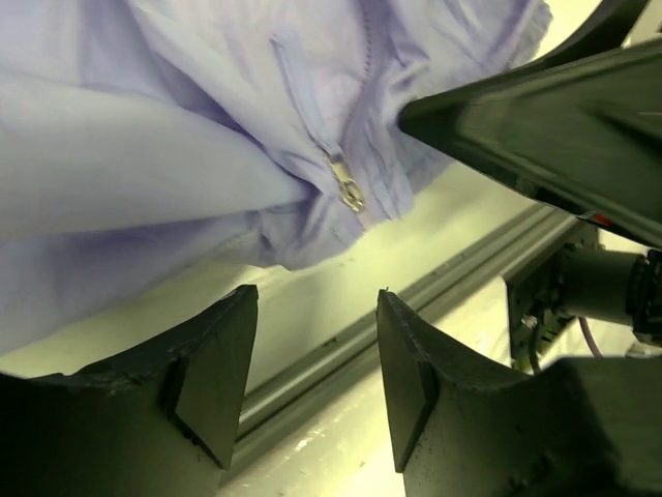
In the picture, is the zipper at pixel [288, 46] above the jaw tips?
Yes.
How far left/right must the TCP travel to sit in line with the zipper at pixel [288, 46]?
That's 1.2 centimetres left.
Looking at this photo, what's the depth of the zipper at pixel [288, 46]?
About 16.0 centimetres.
